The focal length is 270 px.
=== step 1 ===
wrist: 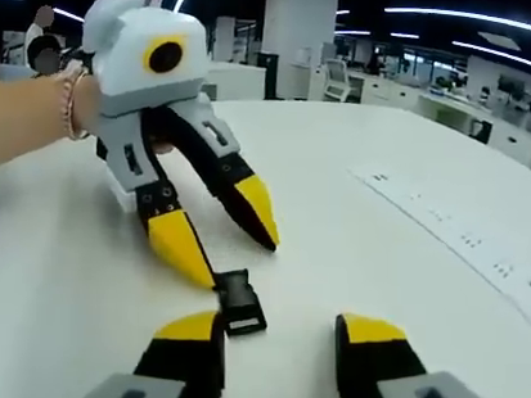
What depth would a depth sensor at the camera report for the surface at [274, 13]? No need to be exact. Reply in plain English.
It's about 3.63 m away.
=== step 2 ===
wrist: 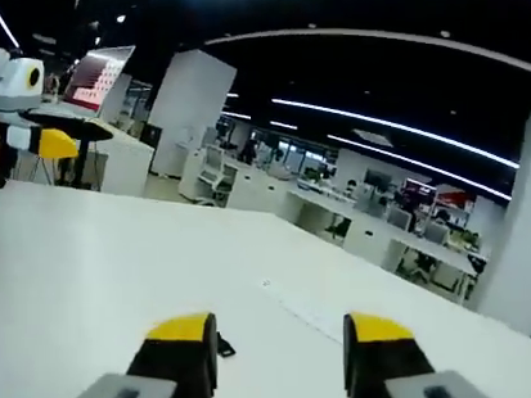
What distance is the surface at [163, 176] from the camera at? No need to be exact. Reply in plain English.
4.13 m from the camera.
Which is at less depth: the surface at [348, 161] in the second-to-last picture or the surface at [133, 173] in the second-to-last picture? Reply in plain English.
The surface at [133, 173] in the second-to-last picture sits closer.
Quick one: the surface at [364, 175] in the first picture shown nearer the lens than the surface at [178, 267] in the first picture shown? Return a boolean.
False
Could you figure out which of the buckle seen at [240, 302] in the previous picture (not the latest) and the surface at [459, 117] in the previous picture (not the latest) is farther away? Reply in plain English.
The surface at [459, 117] in the previous picture (not the latest) lies farther out.
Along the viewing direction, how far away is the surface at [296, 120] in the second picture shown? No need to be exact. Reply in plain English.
Looks like 4.38 m.
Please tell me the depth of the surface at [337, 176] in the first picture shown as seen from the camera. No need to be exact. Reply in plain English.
It's about 0.29 m away.
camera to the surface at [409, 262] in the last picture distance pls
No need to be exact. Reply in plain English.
It's 3.36 m away.
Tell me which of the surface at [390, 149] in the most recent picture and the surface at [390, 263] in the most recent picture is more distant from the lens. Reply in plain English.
My answer is the surface at [390, 149] in the most recent picture.
